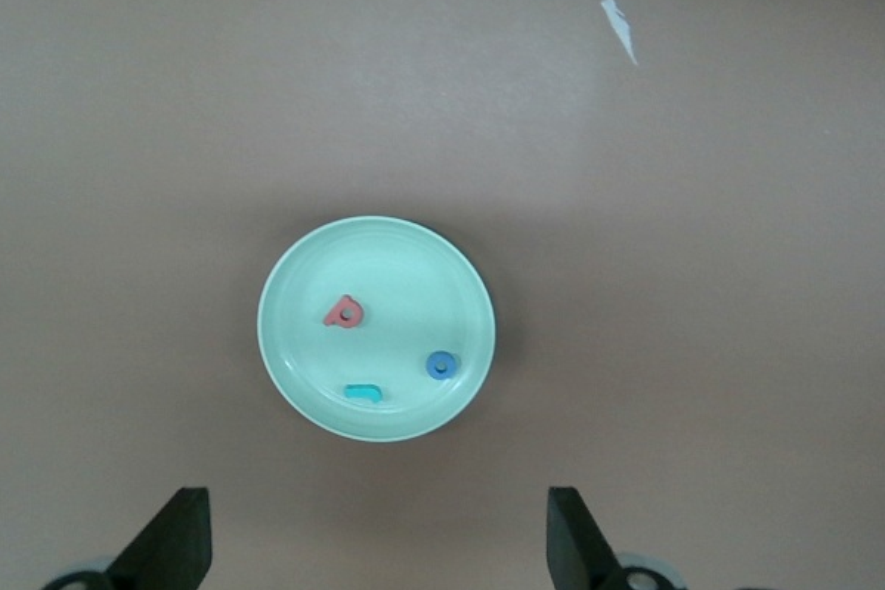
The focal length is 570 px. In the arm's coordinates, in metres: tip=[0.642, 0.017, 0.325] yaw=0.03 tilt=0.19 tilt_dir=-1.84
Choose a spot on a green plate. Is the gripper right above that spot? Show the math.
Green plate: pixel (423, 299)
Where the gripper would land: (425, 252)
Gap right in the image ≈ -0.003 m
Gap up in the image ≈ -0.042 m
Image right, in the arm's axes = (cos(yaw), sin(yaw)) = (cos(0.03), sin(0.03)) = (1.000, 0.030)
Image up, in the arm's axes = (-sin(yaw), cos(yaw)) = (-0.030, 1.000)
Move = gap right · image right + gap up · image up = -0.003 · (1.000, 0.030) + (-0.042) · (-0.030, 1.000) = (-0.002, -0.042) m
New position = tip + move = (0.642, 0.017) + (-0.002, -0.042) = (0.640, -0.025) m
Length of the move = √((-0.002)² + (-0.042)²) = 0.042 m
Lined up (within 0.02 m)? 0.042 ≥ 0.02, so no
